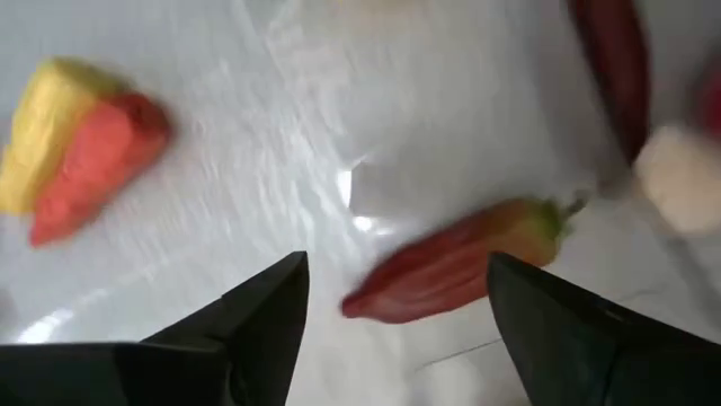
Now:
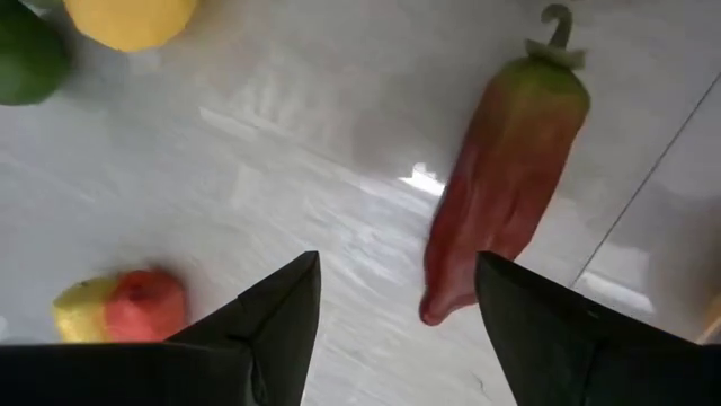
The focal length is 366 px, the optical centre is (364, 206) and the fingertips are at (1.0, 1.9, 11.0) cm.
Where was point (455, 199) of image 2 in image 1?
[432, 248]
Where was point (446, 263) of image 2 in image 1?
[387, 284]
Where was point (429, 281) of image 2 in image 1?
[364, 287]
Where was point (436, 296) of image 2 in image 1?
[360, 301]
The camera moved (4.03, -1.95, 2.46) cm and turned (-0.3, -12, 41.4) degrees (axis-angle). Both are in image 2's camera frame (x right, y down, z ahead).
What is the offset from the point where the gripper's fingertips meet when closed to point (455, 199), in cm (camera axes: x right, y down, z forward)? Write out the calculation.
Same point in image 1: (432, 248)
Lens distortion: small
With the camera's turn undone = (432, 248) rotated by (0.3, 12, -41.4) degrees = (520, 162)
Disparity in x = 520 - 455 = 65 px
Pixels from centre = 520 - 364 = 156 px
Depth = (focal length · move right - pixels from centre · move ahead) / disparity = (366 · 4.03 - 156 · 2.46) / 65 = (1474.98 - 383.76) / 65 = 1091.22 / 65 = 16.8 cm
Right of the camera = (x - centre x) · depth / focal length = (455 - 364) · 16.8 / 366 = 4.2 cm
Down from the camera = (y - centre y) · depth / focal length = (199 - 206) · 16.8 / 366 = -0.3 cm
Offset = (right, down, depth) - fingertips = (4.2, -0.3, 16.8) - (1.0, 1.9, 11.0) = (3.2, -2.2, 5.8) cm
If I closed now, would that point be between the fingertips? no
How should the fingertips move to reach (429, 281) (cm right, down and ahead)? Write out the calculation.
Same point in image 1: (364, 287)
Lens distortion: small
With the camera's turn undone = (364, 287) rotated by (0.3, 12, -41.4) degrees = (491, 240)
Disparity in x = 491 - 429 = 62 px
Pixels from centre = 491 - 364 = 127 px
Depth = (focal length · move right - pixels from centre · move ahead) / disparity = (366 · 4.03 - 127 · 2.46) / 62 = (1474.98 - 312.42) / 62 = 1162.56 / 62 = 18.8 cm
Right of the camera = (x - centre x) · depth / focal length = (429 - 364) · 18.8 / 366 = 3.3 cm
Down from the camera = (y - centre y) · depth / focal length = (281 - 206) · 18.8 / 366 = 3.9 cm
Offset = (right, down, depth) - fingertips = (3.3, 3.9, 18.8) - (1.0, 1.9, 11.0) = (2.3, 2.0, 7.8) cm
If I closed now, would that point be between the fingertips? no
